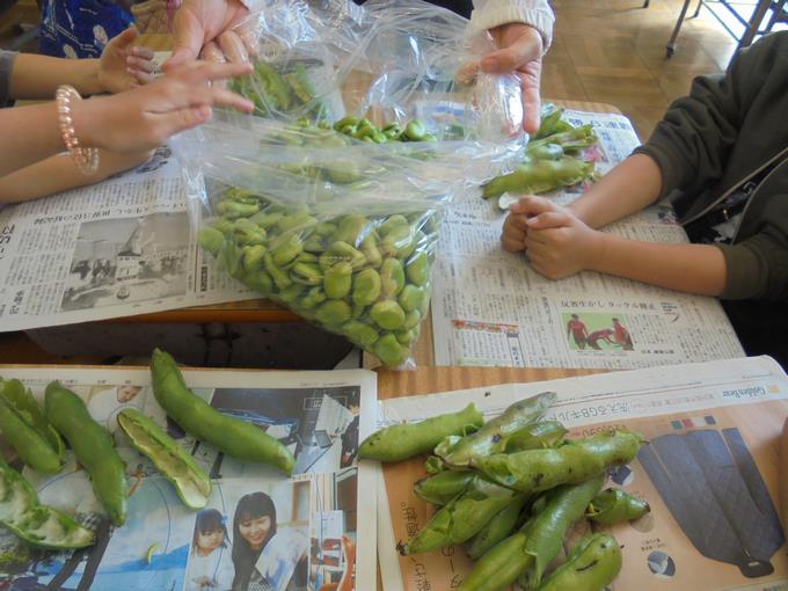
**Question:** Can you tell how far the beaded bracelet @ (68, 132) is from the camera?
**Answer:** 68.0 centimetres

